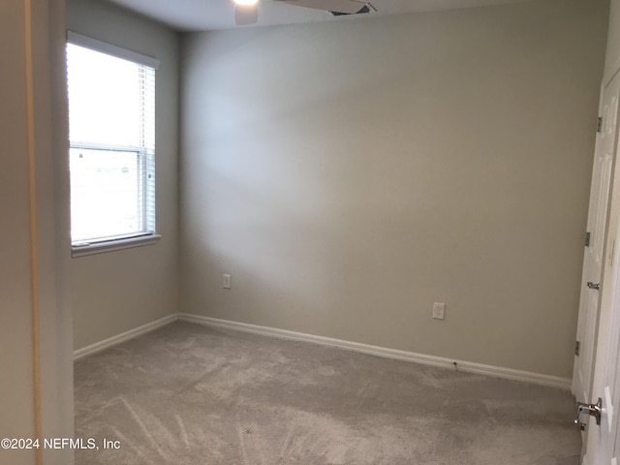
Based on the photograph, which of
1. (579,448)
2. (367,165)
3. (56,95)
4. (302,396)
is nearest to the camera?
(56,95)

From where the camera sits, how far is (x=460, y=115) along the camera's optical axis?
338 cm

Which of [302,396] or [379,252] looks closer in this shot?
[302,396]

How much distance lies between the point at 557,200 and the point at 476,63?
1065 mm

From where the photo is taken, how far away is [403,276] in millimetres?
3645

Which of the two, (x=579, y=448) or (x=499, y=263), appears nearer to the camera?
(x=579, y=448)

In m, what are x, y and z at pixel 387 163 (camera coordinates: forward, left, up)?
(3.61, -0.57, 0.51)

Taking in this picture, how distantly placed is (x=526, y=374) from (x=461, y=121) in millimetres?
1806

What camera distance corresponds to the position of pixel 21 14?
669mm

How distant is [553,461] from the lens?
7.92 feet

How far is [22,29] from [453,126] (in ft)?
10.2

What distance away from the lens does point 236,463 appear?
7.63ft

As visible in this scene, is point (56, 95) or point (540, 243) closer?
point (56, 95)

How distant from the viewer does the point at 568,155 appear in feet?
10.3

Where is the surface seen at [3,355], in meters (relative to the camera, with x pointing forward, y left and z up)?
(0.68, 0.43, -0.17)

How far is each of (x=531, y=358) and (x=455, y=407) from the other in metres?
0.79

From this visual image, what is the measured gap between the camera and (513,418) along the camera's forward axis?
283 cm

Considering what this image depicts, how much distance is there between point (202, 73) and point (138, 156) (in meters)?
0.91

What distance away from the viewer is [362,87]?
143 inches

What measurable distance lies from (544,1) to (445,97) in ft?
2.70

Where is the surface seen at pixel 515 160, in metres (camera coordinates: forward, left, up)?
(3.27, -1.38, 0.48)

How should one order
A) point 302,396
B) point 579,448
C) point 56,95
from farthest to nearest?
1. point 302,396
2. point 579,448
3. point 56,95

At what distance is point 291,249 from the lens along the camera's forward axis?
400cm
